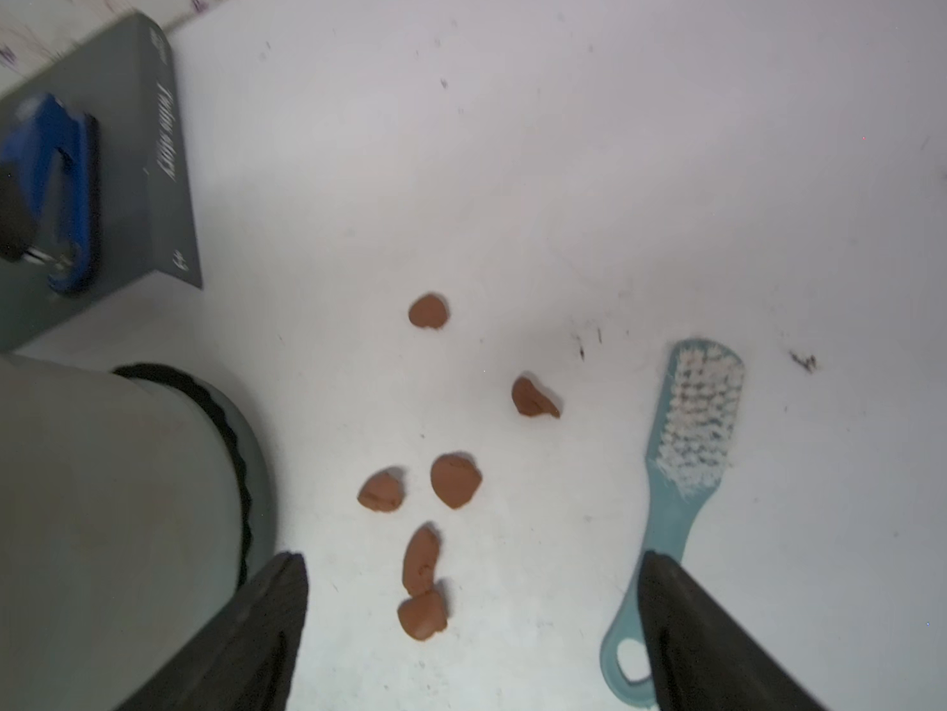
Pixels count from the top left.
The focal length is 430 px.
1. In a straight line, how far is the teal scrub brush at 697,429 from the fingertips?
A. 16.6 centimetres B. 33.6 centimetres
A. 16.6 centimetres
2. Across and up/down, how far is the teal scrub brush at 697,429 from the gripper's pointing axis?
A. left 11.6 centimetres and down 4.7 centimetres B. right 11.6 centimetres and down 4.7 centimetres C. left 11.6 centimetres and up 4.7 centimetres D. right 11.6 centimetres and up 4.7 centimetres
B. right 11.6 centimetres and down 4.7 centimetres
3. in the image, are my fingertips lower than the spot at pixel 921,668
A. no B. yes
A. no
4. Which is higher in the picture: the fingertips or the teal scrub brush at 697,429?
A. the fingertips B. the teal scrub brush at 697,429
B. the teal scrub brush at 697,429
